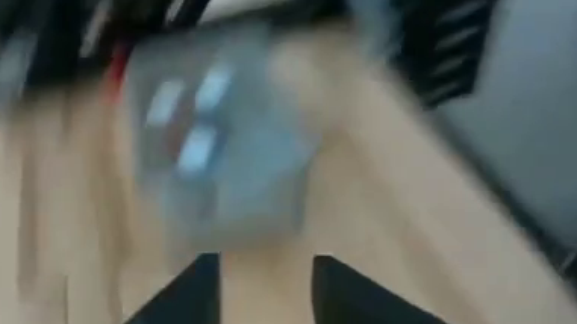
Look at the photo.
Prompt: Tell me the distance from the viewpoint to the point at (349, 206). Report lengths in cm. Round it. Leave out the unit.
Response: 41

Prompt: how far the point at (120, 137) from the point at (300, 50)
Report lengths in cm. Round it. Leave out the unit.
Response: 22

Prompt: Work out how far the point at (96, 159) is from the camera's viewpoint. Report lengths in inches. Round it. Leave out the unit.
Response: 17

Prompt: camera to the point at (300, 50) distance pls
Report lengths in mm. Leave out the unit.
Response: 554

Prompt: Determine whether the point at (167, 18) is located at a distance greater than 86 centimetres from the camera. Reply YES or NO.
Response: NO.

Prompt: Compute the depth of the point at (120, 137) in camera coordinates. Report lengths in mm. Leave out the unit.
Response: 461

